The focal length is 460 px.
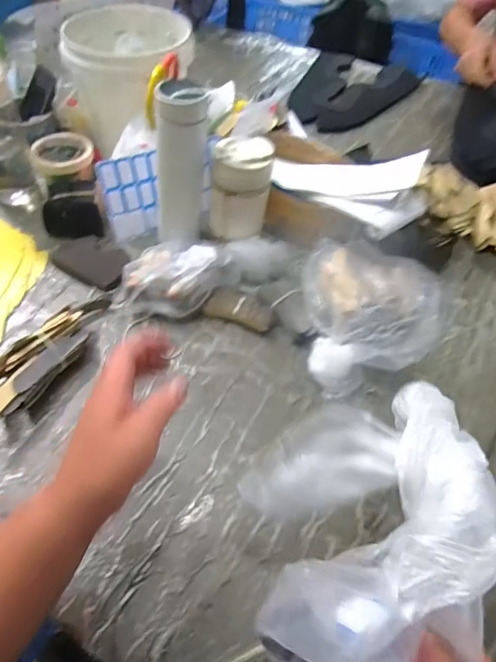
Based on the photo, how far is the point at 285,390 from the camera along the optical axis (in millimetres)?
552

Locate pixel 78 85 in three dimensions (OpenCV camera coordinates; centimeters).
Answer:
(-26.5, -38.4, 66.6)

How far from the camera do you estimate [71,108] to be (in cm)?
65.6

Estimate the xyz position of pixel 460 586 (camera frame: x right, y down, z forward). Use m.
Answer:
(0.113, 0.136, 0.271)

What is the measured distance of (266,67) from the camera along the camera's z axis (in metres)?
1.079

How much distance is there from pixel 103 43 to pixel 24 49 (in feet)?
1.050

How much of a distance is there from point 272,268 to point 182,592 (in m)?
0.401

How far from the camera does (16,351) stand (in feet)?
1.568

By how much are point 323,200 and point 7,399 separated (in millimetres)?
454

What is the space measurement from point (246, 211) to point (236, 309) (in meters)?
0.141

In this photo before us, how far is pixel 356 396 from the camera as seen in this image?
560 mm

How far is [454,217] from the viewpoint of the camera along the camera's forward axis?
68.6cm

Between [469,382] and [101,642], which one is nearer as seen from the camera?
[101,642]

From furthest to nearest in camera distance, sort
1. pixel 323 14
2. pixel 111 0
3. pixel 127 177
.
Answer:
1. pixel 323 14
2. pixel 111 0
3. pixel 127 177

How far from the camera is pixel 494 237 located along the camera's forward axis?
2.320ft

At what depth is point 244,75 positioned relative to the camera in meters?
1.049

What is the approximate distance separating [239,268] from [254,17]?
73.27 inches

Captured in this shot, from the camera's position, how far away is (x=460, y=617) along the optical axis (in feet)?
0.970

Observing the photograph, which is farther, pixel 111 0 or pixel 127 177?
pixel 111 0

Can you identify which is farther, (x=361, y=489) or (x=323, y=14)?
(x=323, y=14)

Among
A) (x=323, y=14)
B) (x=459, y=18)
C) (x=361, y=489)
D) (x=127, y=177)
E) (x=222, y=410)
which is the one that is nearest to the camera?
(x=361, y=489)

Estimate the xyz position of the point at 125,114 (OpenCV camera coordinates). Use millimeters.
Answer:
(-197, -348, 693)

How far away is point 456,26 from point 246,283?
0.903 m
